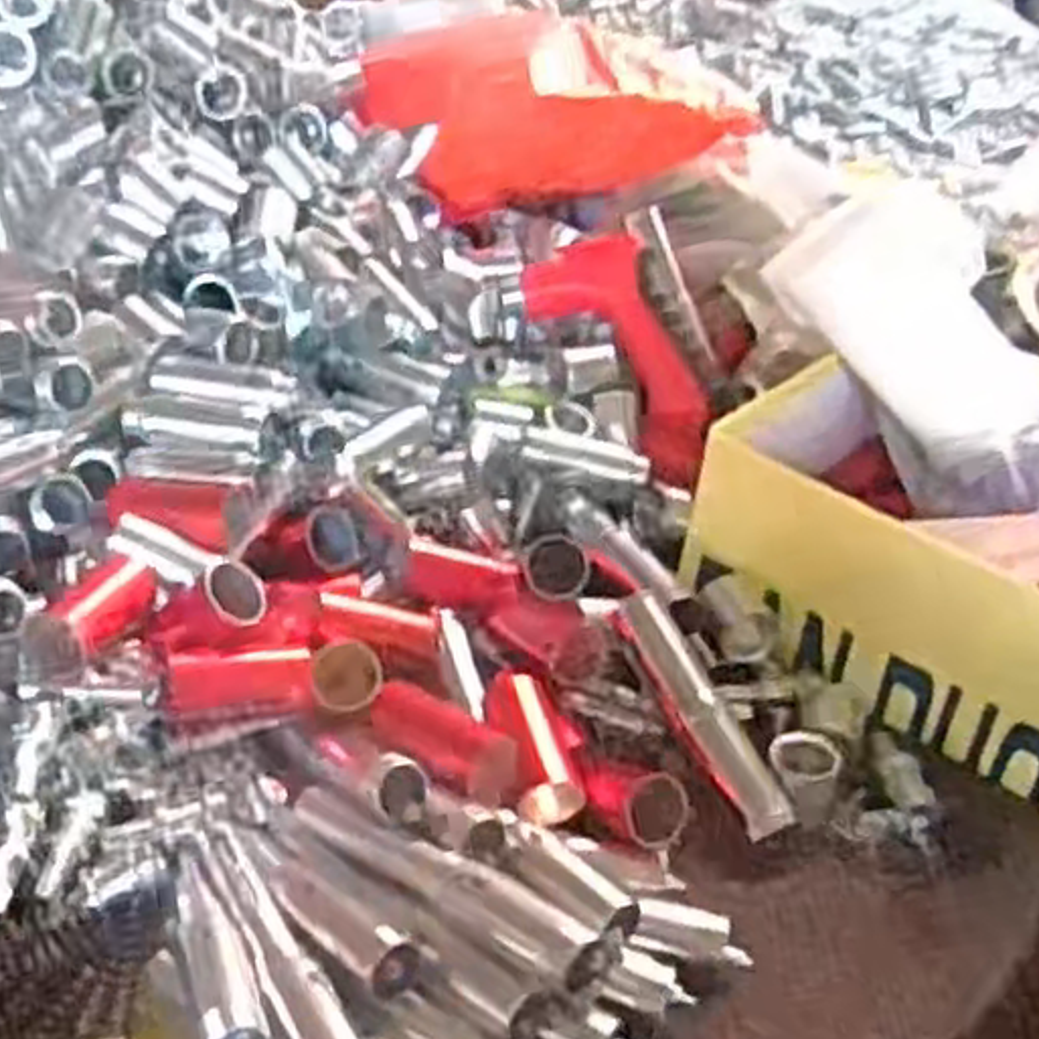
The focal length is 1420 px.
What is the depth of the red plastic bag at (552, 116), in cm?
87.4
